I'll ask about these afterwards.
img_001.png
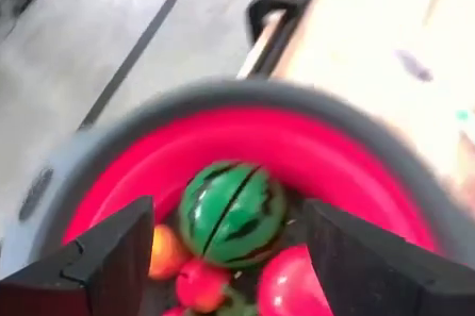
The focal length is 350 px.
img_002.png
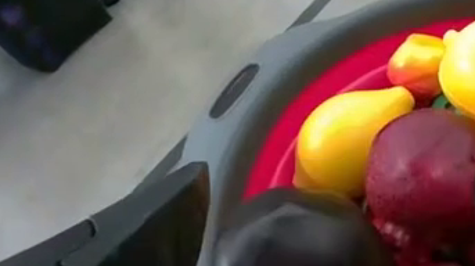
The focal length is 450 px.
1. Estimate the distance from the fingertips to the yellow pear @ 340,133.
7.3 cm
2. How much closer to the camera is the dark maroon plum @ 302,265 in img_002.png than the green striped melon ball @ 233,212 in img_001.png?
6.6 cm
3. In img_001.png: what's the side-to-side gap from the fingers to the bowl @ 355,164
6.7 cm right
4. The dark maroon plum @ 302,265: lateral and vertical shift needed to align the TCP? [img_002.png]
1.0 cm left and 2.0 cm down
